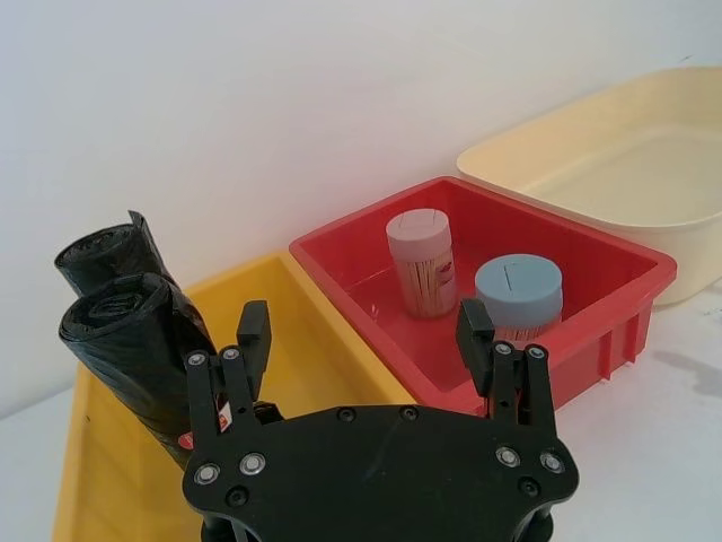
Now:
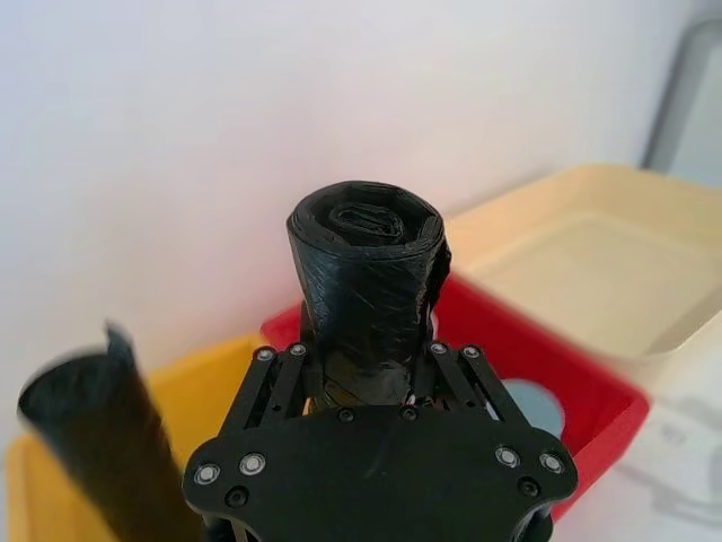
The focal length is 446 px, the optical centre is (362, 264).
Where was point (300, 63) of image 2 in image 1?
[290, 39]
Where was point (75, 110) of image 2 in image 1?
[107, 101]
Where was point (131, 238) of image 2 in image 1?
[165, 207]
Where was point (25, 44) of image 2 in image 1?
[65, 54]
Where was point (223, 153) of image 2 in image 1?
[233, 126]
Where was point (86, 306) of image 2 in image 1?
hidden
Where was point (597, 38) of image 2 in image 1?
out of view
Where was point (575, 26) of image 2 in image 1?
out of view
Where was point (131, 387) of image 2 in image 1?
moved
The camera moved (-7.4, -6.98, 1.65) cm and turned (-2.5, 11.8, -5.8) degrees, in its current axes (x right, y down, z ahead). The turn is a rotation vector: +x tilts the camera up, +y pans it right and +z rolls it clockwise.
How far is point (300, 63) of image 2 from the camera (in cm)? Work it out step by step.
In image 1: (290, 39)
Lens distortion: small
With the camera's turn undone = (290, 39) rotated by (2.5, -11.8, 5.8) degrees = (215, -10)
Parallax in x = 215 - 300 = -85 px
Pixels from centre = 215 - 362 = -147 px
Depth = (focal length × move right - pixels from centre × move ahead) / parallax = (446 × (-7.4) - (-147) × 1.65) / (-85) = (-3300.4 - (-242.55)) / (-85) = -3057.85 / (-85) = 36.0 cm
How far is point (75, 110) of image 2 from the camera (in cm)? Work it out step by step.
In image 1: (107, 101)
Lens distortion: small
With the camera's turn undone = (107, 101) rotated by (2.5, -11.8, 5.8) degrees = (-17, 16)
Parallax in y = 16 - 110 = -94 px
Pixels from centre = 16 - 264 = -248 px
Depth = (focal length × move down - pixels from centre × move ahead) / parallax = (446 × (-6.98) - (-248) × 1.65) / (-94) = (-3113.08 - (-409.2)) / (-94) = -2703.88 / (-94) = 28.8 cm
